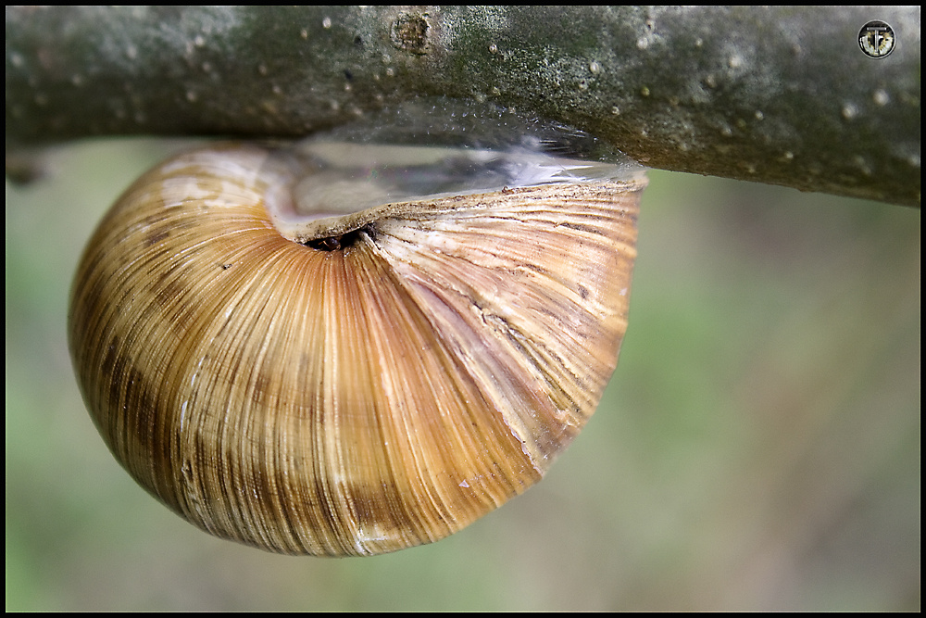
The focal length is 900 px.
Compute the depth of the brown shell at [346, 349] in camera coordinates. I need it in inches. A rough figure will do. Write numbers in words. two inches
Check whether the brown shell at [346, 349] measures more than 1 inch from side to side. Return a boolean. true
